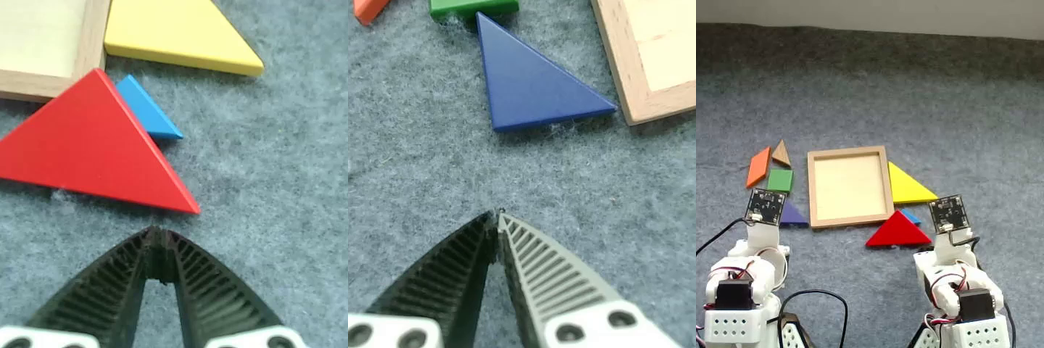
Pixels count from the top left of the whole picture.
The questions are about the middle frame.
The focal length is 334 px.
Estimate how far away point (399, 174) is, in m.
0.14
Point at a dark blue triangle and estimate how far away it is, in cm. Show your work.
Pixel: (531, 85)
Edges: (499, 130), (548, 58)
Span in the image = √((548 − 499)² + (130 − 58)²) = 87 px
Real span ≈ 3.3 cm
Depth = focal length × real span ÷ span in the image = 334 × 3.3 ÷ 87 = 12.7 cm
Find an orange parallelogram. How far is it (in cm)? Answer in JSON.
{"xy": [370, 3], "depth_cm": 13.6}
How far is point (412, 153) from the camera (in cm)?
13.9
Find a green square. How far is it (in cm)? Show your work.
Pixel: (472, 3)
Edges: (430, 6), (518, 6)
Span in the image = 518 − 430 = 88 px
Real span ≈ 3.4 cm
Depth = focal length × real span ÷ span in the image = 334 × 3.4 ÷ 88 = 12.9 cm
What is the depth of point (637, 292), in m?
0.13
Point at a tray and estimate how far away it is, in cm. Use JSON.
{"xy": [626, 67], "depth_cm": 12.4}
